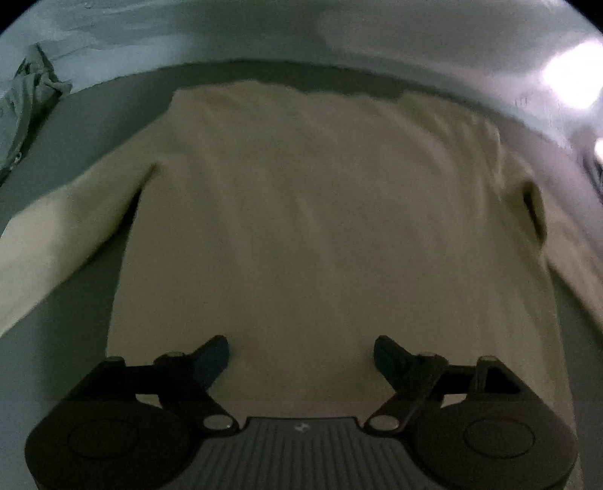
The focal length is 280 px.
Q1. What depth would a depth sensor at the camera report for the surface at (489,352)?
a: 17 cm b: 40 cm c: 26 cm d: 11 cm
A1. a

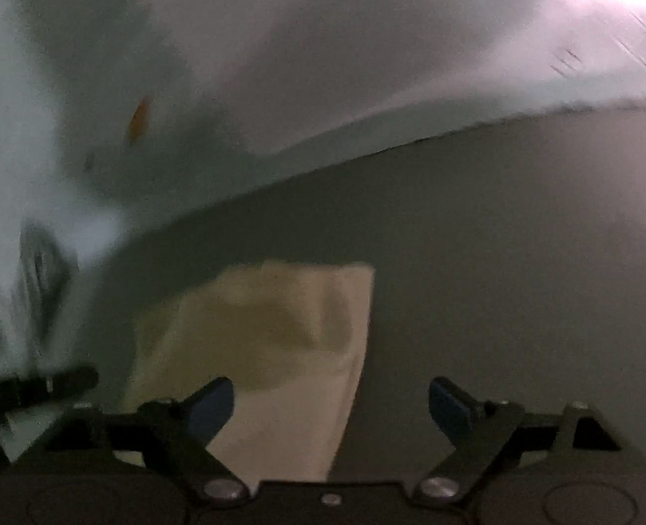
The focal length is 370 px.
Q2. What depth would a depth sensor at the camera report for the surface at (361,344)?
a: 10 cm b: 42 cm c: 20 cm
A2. c

